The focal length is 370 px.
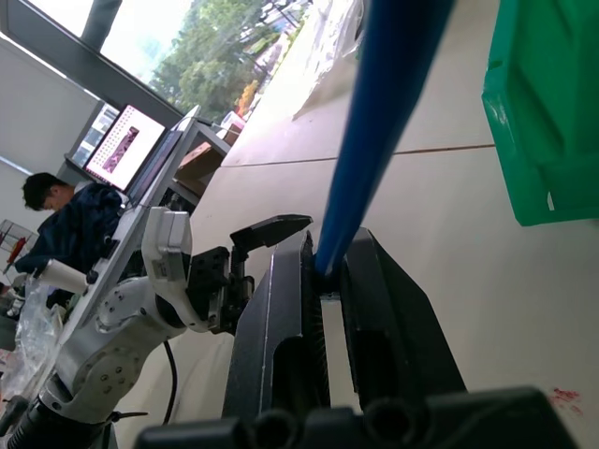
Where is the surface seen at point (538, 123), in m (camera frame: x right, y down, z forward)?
(0.114, -0.047, 0.170)

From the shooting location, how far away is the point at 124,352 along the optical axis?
0.295 m

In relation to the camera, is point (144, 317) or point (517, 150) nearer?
point (517, 150)

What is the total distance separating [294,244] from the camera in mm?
87

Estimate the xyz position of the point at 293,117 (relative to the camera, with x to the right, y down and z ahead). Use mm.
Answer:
(-2, -162, 558)

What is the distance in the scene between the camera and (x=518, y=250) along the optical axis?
0.191 metres

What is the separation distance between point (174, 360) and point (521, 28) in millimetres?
385

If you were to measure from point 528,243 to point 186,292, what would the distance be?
21.9 cm

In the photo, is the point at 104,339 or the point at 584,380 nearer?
the point at 584,380

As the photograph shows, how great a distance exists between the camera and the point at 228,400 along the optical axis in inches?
2.53

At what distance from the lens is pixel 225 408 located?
0.064 m

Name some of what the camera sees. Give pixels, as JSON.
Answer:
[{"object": "bin", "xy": [552, 104]}, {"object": "blue cable", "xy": [374, 123]}]

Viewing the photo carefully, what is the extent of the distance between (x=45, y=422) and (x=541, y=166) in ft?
1.247

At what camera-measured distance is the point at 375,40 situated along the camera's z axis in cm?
3.9

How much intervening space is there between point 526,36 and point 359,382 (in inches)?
7.60

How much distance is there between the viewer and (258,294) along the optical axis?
0.076 meters

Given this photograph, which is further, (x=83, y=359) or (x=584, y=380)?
(x=83, y=359)

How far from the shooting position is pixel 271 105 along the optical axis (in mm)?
664
